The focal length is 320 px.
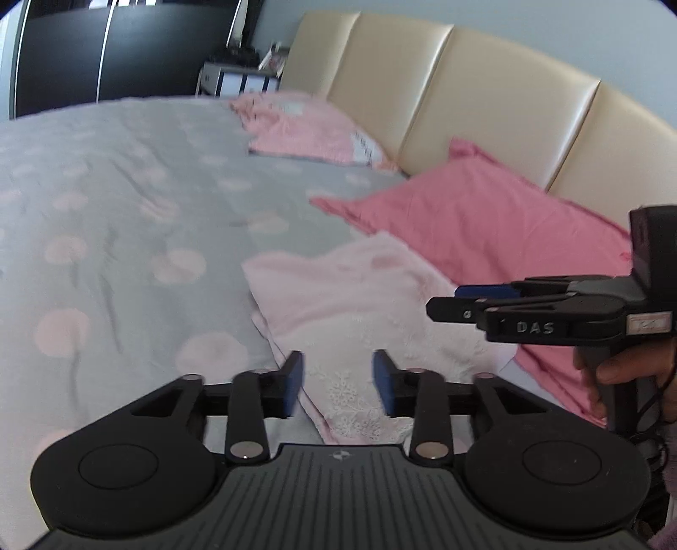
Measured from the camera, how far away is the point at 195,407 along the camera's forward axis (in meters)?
0.077

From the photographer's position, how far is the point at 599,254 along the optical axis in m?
0.418

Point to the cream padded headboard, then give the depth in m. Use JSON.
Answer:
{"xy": [487, 94], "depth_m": 0.661}

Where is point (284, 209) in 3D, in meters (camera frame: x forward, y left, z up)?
(0.542, 0.100, 0.128)

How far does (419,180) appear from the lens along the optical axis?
0.631 m

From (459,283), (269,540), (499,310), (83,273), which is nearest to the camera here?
(269,540)

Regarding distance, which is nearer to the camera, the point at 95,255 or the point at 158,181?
the point at 95,255

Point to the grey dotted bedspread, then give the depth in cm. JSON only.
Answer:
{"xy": [126, 190], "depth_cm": 44.7}

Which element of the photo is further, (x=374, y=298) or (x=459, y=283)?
(x=459, y=283)

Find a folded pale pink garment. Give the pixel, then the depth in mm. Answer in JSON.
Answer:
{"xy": [360, 303], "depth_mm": 321}

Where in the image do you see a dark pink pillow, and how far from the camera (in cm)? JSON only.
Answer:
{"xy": [487, 211], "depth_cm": 51.4}

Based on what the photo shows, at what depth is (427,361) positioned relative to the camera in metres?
0.302

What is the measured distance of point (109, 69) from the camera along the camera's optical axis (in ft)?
4.137

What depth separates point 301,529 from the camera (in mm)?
40

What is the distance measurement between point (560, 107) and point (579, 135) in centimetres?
7.7

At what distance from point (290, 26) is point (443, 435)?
6.893ft

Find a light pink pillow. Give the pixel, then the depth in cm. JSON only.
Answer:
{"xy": [312, 131], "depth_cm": 84.3}

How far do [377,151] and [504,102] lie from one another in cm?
41.0

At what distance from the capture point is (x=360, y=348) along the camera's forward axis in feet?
0.932

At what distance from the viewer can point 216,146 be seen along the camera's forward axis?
0.704 m

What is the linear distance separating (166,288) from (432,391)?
327 mm

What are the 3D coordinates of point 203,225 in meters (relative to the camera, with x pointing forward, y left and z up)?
(0.435, 0.204, 0.084)
